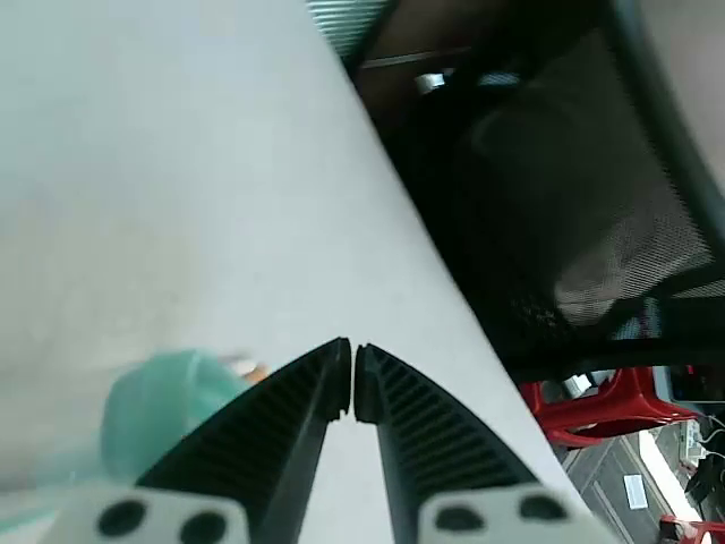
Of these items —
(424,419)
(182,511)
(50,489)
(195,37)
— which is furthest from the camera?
(195,37)

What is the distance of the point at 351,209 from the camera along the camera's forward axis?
0.471m

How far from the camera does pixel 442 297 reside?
1.629 ft

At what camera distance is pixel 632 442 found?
1927mm

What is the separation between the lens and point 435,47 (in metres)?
1.297

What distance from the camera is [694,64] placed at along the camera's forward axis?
0.523m

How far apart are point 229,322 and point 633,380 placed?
1172mm

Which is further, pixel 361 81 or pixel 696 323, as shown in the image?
pixel 361 81

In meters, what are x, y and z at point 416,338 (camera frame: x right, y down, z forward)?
(0.039, 0.061, 0.467)

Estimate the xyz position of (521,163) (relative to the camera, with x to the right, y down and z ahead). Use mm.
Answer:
(175, -128, 604)

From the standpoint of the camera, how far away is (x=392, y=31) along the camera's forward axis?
1138 millimetres

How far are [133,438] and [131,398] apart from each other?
0.028m

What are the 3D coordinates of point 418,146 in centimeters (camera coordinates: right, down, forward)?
(6.4, -17.7, 71.9)

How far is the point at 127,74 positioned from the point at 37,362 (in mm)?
223

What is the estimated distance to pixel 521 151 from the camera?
60.0cm

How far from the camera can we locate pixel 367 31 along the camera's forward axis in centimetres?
114.6

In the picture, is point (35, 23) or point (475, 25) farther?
point (475, 25)

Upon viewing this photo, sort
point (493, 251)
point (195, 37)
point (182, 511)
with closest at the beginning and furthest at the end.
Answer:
point (182, 511)
point (195, 37)
point (493, 251)

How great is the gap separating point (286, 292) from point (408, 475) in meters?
0.331

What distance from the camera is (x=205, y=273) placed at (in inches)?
14.98

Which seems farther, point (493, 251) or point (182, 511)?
point (493, 251)

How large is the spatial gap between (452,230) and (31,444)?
0.520 meters
